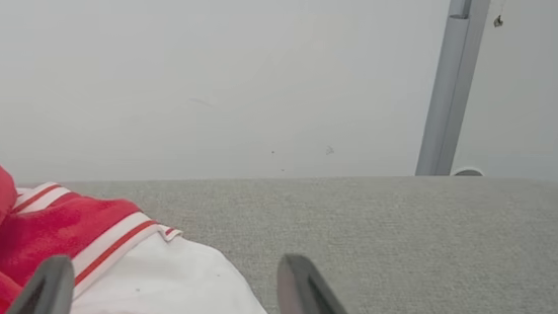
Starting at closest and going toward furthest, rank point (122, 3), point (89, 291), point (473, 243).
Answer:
point (89, 291), point (473, 243), point (122, 3)

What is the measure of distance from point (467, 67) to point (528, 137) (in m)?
0.135

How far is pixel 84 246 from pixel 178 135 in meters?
0.326

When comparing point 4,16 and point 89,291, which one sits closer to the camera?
point 89,291

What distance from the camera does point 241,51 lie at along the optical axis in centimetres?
54.9

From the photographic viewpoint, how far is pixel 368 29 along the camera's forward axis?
0.566 meters

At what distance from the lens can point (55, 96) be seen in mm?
528

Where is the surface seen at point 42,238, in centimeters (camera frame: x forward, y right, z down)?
(25.1, -12.8, 4.4)

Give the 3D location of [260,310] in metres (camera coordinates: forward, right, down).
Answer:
(0.261, -0.010, 0.080)

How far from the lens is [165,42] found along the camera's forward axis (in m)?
0.529

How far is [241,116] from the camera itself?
1.903 ft

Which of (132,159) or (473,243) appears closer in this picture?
(473,243)

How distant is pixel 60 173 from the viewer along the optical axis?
56.6cm

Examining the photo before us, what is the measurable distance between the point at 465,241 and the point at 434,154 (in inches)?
12.62

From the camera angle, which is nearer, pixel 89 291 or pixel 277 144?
pixel 89 291

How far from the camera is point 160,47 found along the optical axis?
1.738 ft

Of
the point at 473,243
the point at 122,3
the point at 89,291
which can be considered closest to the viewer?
the point at 89,291

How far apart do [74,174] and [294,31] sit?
0.300 metres

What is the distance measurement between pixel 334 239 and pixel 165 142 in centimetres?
29.0

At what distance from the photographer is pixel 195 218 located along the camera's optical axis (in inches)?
14.35

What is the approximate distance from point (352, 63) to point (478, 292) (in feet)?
1.054

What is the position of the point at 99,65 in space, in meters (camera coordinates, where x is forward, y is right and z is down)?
(0.525, -0.194, -0.101)

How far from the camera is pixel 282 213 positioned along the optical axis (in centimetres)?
37.8
